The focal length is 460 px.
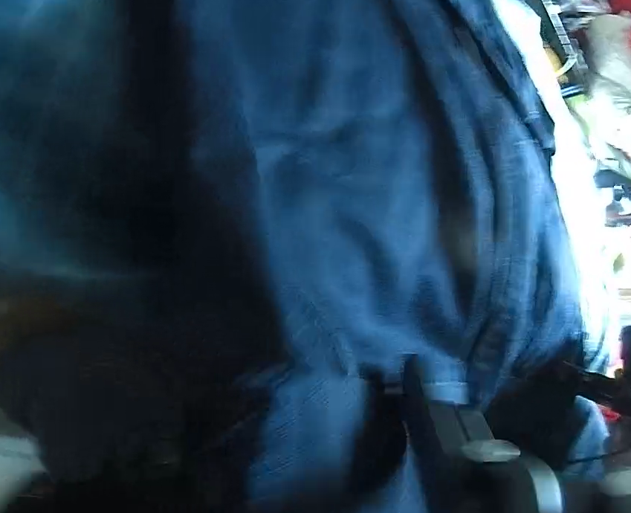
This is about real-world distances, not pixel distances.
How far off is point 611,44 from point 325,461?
7.278 feet

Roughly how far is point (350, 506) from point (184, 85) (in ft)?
0.428

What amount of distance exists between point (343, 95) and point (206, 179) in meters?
0.077

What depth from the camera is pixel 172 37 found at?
0.377ft

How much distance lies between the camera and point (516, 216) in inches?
10.79

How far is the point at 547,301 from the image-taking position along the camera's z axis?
337 millimetres

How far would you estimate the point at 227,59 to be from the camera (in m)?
0.126

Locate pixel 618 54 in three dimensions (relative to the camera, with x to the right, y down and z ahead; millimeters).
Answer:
(1336, -906, 1573)

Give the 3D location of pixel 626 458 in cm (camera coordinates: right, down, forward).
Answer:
(33.3, 21.9, 37.7)

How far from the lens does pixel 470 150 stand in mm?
236

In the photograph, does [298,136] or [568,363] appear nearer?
[298,136]

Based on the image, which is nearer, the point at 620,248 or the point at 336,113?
the point at 336,113

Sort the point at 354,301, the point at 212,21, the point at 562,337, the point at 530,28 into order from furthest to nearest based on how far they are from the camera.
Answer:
1. the point at 530,28
2. the point at 562,337
3. the point at 354,301
4. the point at 212,21

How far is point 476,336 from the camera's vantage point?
240 millimetres

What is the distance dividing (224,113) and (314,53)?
5.9 cm

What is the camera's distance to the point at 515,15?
2.790ft

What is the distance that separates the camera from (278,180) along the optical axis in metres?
0.139

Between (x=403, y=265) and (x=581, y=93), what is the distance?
6.768ft

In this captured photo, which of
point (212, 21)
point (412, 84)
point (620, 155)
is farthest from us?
point (620, 155)

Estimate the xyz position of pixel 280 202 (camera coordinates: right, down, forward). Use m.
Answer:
(-0.011, -0.016, 0.137)

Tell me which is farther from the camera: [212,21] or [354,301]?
[354,301]

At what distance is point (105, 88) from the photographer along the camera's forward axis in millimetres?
106

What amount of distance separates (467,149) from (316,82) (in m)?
0.110
